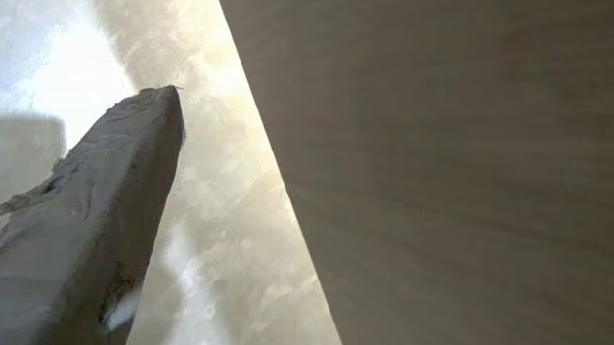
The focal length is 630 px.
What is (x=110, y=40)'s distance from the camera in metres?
0.499

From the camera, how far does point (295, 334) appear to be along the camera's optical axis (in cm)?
56.3

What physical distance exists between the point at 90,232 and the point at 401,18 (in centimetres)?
10.4

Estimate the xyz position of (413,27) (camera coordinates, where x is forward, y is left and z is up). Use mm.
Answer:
(160, -28, 37)

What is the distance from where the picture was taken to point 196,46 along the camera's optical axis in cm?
51.3

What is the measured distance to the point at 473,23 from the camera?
13.7 cm

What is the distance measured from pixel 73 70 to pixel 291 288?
9.80 inches

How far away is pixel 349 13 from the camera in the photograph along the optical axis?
18.8 cm

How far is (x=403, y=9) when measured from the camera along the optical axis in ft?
0.527

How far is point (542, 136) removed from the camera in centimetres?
13.2

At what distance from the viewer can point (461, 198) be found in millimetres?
172

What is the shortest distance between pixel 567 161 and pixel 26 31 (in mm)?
453

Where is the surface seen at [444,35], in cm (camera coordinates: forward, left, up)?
(14.9, -3.3, 3.3)

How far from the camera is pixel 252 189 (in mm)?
538

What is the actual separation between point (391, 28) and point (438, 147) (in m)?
0.035

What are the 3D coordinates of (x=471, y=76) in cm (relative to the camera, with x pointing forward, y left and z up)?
(14.6, -3.9, 2.3)
